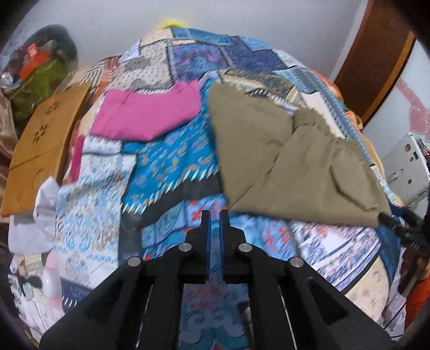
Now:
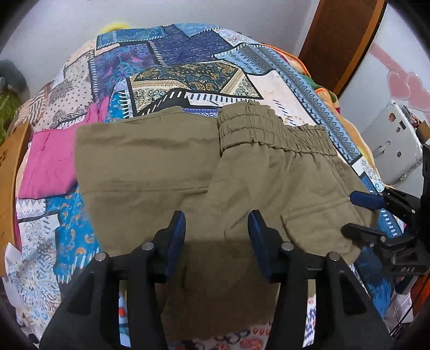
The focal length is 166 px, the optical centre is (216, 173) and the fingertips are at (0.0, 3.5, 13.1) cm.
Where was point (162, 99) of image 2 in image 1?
[252, 92]
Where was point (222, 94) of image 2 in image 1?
[287, 101]
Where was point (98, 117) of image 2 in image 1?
[193, 92]
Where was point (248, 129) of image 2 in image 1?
[313, 126]
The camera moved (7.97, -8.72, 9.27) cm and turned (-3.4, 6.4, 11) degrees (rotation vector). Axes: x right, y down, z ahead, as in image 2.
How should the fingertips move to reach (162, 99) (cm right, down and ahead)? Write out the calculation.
In image 1: (252, 92)
Lens distortion: too large to triangulate
Depth ~ 19.3 cm
Right of the camera ~ -7.0 cm
Down from the camera ~ -9.7 cm
From the fingertips = (right, down, depth) - fingertips = (-7.0, -9.7, 19.3) - (0.0, 3.5, 13.1) = (-7.0, -13.2, 6.2) cm
If I closed now, would that point be between the fingertips? no
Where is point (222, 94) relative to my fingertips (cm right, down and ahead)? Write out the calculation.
In image 1: (287, 101)
Lens distortion: too large to triangulate
Depth ~ 24.1 cm
Right of the camera ~ 1.0 cm
Down from the camera ~ -12.4 cm
From the fingertips = (right, down, depth) - fingertips = (1.0, -12.4, 24.1) - (0.0, 3.5, 13.1) = (1.0, -15.9, 11.0) cm
If I closed now, would that point be between the fingertips? no
